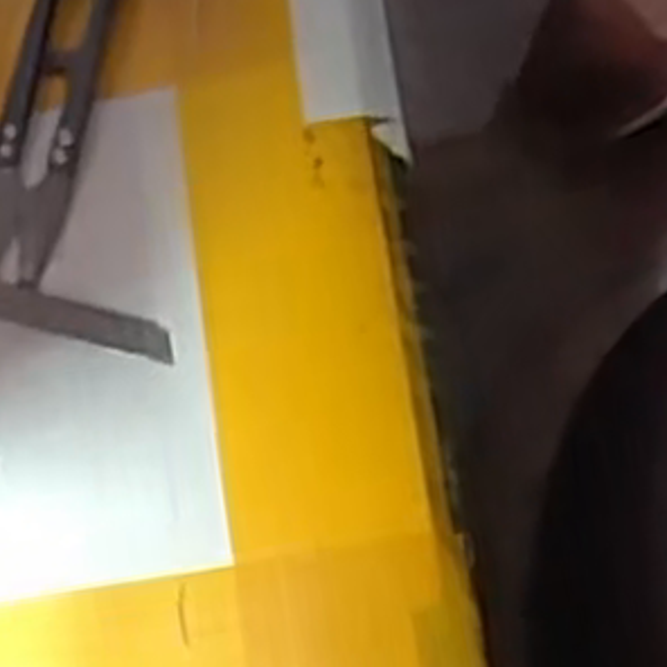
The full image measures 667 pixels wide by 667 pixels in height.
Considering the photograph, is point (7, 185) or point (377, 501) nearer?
point (377, 501)

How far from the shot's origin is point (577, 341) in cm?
52.8

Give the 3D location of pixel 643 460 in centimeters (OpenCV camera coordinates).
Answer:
(9.2, 3.8, 45.9)

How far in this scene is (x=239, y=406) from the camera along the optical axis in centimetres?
35.5

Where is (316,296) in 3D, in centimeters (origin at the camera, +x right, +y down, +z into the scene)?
(-0.4, -0.8, 36.2)

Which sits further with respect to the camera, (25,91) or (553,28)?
(553,28)

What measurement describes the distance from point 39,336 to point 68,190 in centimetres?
3.8

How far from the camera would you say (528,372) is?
1.743 ft

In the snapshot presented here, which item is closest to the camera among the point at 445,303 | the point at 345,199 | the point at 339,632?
the point at 339,632

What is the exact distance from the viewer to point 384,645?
330 mm

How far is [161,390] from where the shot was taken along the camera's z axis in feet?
1.178

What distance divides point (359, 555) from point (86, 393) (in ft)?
0.248

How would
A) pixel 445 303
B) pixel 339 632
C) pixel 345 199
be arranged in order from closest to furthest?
pixel 339 632 < pixel 345 199 < pixel 445 303

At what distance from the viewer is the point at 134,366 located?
0.362 meters

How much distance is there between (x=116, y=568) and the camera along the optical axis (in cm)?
34.4

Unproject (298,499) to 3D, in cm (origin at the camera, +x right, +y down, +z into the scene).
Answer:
(-0.8, 3.7, 34.5)

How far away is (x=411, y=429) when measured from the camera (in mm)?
348

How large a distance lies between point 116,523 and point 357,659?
63mm

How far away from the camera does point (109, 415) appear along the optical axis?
1.181 feet

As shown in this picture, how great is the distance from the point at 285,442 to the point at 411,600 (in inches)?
1.81

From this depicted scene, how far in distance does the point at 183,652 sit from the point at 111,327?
0.079 m

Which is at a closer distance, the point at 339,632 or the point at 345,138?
the point at 339,632

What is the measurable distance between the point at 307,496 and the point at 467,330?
0.731 ft
